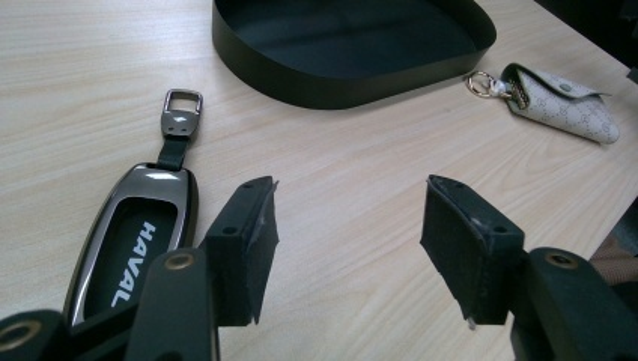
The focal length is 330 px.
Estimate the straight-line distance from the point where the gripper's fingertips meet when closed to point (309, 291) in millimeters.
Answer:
69

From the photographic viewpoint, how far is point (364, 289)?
0.168m

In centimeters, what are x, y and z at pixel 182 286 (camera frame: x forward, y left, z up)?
(6.2, 2.6, -2.0)

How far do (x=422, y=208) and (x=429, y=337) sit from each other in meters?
0.078

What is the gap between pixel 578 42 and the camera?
475 mm

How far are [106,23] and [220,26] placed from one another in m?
0.084

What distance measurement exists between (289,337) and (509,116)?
280 mm

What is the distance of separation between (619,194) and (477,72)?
16.3 centimetres

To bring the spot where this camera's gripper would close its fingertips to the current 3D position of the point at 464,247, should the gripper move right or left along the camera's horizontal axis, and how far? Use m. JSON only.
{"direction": "right", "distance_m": 0.024}

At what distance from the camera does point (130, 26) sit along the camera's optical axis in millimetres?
232

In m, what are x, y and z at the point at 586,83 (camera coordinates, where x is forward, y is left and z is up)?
(0.397, -0.330, 0.119)

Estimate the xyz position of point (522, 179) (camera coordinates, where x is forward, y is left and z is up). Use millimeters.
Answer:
(255, -162, 0)

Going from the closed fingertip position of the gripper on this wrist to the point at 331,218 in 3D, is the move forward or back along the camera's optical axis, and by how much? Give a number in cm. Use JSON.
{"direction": "forward", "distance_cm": 7.5}

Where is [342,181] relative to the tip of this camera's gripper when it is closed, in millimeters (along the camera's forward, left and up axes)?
(92, -5, 6)

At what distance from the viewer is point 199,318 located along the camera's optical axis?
0.178ft

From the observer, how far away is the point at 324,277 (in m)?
0.166

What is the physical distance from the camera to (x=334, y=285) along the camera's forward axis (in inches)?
6.51

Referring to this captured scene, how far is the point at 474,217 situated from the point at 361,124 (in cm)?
17.1

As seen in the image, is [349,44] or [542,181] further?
[349,44]

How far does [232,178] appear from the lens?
0.605 feet

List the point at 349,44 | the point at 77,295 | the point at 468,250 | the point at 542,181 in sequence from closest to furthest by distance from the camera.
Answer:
the point at 468,250, the point at 77,295, the point at 542,181, the point at 349,44

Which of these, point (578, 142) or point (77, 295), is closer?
point (77, 295)

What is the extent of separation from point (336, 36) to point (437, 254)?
251 mm

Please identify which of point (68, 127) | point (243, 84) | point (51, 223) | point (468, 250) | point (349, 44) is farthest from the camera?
point (349, 44)

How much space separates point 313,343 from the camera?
0.147m

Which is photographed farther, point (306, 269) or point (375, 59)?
point (375, 59)

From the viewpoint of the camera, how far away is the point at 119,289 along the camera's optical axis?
0.429 ft
